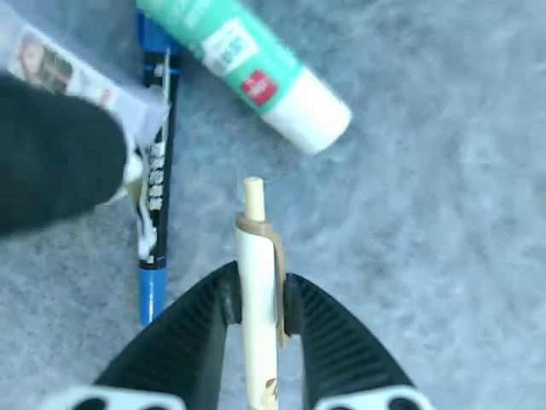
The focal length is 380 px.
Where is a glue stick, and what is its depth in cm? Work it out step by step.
Position in the image: (244, 63)
Opposite edges: (225, 82), (271, 31)
Size in the image = √((271 − 225)² + (82 − 31)²) = 69 px
Actual size ≈ 1.9 cm
Distance from the camera = focal length × actual size / size in the image = 380 × 1.9 / 69 = 10.5 cm
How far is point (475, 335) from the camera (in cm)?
16.4
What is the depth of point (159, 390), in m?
0.077
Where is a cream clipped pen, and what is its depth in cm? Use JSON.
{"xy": [253, 239], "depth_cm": 11.7}
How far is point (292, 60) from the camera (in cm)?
11.3
